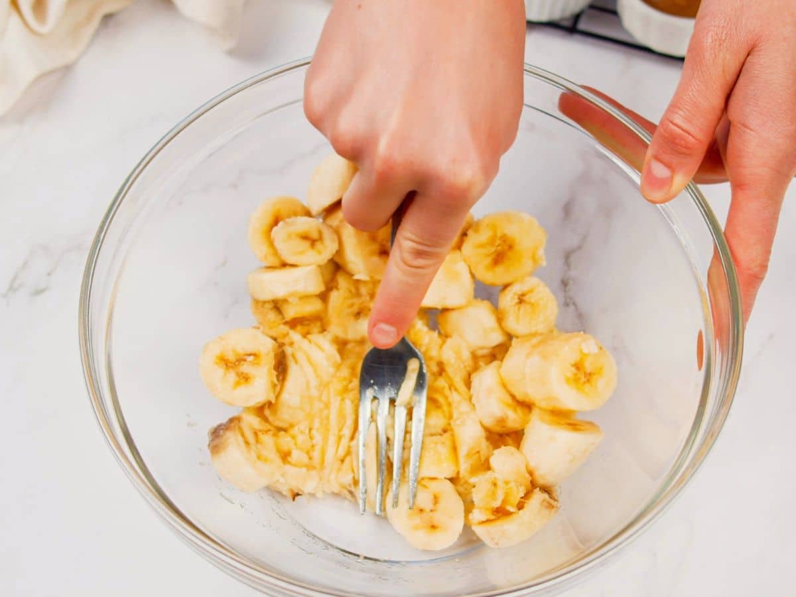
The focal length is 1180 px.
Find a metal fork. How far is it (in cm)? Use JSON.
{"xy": [387, 390], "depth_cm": 44.6}
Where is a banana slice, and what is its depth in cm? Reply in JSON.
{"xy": [560, 371], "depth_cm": 41.5}
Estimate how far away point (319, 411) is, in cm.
44.8
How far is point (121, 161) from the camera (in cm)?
52.3
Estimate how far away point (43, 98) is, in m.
0.534
